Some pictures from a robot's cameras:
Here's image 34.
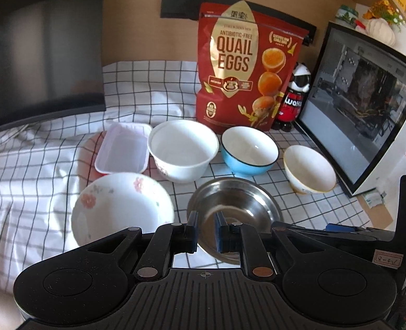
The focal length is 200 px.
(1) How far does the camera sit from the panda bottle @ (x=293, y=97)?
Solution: Roughly 52.7 cm.
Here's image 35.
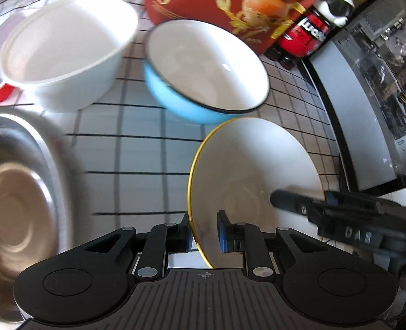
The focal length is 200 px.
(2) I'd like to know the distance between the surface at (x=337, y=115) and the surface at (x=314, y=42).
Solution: Roughly 15.4 cm.
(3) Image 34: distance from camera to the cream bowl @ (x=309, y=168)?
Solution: Roughly 45.6 cm.
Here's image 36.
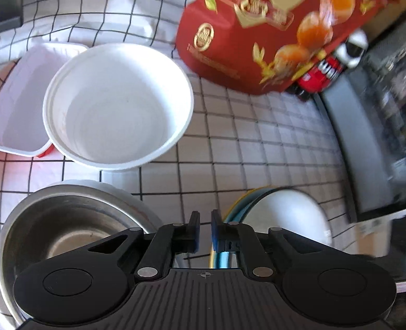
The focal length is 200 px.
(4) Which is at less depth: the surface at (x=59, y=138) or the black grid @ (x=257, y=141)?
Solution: The surface at (x=59, y=138).
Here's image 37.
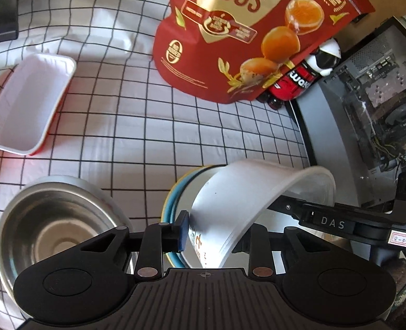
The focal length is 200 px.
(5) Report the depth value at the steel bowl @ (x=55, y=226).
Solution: Roughly 18.7 cm.
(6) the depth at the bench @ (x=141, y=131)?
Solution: Roughly 29.4 cm.
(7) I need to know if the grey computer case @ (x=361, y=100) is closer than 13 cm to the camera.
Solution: No.
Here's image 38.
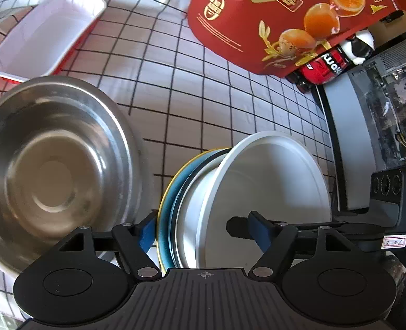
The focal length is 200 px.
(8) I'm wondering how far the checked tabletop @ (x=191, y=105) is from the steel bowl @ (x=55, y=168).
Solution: Roughly 18.7 cm.
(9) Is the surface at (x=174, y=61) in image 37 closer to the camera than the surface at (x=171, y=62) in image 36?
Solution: No.
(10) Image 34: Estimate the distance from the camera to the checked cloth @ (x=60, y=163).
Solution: Roughly 36.0 cm.
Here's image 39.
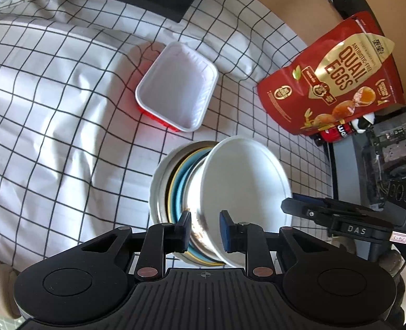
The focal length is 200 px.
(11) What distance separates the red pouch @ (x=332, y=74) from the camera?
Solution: Roughly 30.6 cm.
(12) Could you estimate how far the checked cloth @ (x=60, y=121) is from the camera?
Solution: Roughly 21.1 cm.
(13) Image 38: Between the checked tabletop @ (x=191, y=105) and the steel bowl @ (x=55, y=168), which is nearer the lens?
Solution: The steel bowl.
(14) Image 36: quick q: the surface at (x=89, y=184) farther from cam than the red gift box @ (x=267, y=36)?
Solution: No.
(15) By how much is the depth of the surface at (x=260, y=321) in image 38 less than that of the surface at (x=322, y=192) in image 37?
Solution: 11.2 cm.
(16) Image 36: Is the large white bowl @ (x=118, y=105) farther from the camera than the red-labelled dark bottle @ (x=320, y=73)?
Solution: No.
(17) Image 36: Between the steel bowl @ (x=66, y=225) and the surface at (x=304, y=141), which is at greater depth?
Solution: The surface at (x=304, y=141).
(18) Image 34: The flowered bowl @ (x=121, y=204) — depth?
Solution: Roughly 34.6 cm.
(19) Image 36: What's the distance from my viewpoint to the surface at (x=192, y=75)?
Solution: Roughly 30.8 cm.
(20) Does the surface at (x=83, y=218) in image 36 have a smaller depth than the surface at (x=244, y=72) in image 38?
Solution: Yes.
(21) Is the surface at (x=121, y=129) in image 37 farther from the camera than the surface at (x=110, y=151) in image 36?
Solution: Yes.
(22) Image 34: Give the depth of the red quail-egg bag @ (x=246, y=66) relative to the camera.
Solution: Roughly 42.5 cm.
